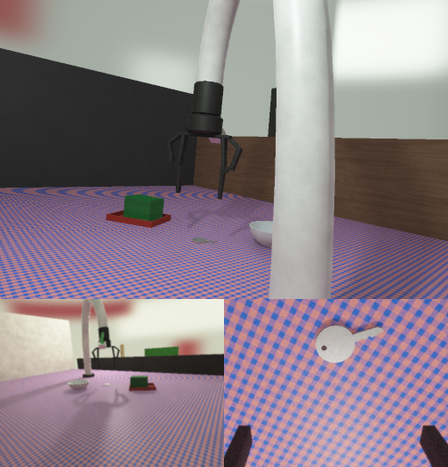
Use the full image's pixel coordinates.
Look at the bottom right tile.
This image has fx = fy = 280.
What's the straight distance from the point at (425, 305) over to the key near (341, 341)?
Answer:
Roughly 6.0 centimetres.
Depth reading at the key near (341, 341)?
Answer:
Roughly 20.0 centimetres.
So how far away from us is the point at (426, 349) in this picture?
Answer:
Roughly 21.0 centimetres.
